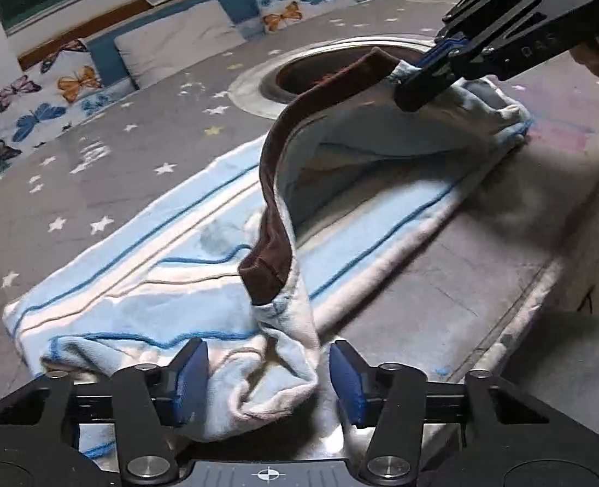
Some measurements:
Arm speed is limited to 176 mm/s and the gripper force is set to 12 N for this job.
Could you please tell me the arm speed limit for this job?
176 mm/s
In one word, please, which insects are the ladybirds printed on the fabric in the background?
Butterflies
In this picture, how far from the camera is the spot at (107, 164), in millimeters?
428 mm
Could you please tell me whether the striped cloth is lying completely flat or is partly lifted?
The striped cloth is partly lifted, with one edge raised by a gripper.
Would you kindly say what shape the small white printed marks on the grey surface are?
The small white marks are shaped like stars.
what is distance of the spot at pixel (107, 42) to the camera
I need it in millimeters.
1615 mm
